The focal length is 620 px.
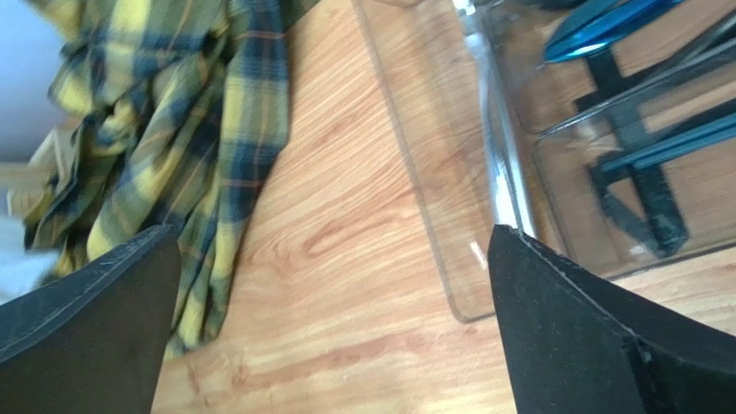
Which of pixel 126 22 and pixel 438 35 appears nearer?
pixel 438 35

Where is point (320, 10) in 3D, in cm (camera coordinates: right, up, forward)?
(-4.1, 16.7, 51.5)

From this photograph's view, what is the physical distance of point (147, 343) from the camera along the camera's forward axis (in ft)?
0.413

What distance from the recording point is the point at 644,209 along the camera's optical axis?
34.4cm

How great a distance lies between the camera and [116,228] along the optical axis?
0.592 meters

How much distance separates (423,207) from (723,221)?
18.5 cm

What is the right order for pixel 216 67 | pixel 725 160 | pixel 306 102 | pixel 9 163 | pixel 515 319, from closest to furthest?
pixel 515 319 → pixel 725 160 → pixel 306 102 → pixel 216 67 → pixel 9 163

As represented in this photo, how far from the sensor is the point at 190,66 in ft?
1.805

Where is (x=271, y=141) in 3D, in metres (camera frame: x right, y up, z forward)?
(-0.087, 0.060, 0.549)

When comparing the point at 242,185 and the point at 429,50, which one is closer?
the point at 429,50

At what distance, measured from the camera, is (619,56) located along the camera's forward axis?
35.0cm

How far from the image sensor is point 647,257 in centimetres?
34.5

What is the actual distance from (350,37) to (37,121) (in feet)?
1.983

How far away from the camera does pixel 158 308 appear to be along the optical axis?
133 millimetres

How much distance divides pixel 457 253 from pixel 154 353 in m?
0.318

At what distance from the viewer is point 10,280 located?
693 millimetres

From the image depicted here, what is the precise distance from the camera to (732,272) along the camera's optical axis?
1.043 feet

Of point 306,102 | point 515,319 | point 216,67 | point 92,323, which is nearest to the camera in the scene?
point 92,323

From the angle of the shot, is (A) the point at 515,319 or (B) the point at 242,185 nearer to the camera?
(A) the point at 515,319

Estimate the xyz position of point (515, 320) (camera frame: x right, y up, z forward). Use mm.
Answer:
(30, -23, 132)

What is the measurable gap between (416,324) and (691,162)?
214mm

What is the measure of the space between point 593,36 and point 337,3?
0.737 ft

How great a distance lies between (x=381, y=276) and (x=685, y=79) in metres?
0.248
